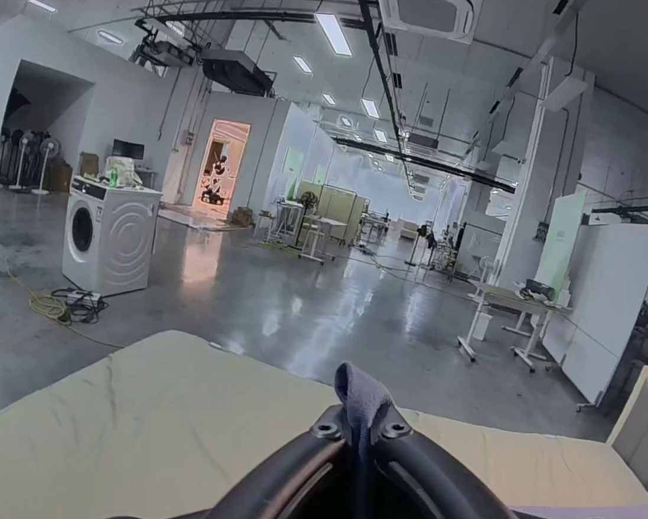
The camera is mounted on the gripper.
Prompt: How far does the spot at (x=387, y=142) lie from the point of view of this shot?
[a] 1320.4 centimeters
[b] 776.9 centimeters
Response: b

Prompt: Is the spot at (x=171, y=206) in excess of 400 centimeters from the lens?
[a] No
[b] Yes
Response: b

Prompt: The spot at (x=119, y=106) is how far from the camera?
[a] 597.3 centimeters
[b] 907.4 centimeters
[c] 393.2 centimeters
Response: a

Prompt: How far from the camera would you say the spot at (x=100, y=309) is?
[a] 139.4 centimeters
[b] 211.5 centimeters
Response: b

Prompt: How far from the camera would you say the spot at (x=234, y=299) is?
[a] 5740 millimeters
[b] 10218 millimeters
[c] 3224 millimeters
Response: c

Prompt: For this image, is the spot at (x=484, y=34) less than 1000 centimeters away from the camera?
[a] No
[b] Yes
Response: b

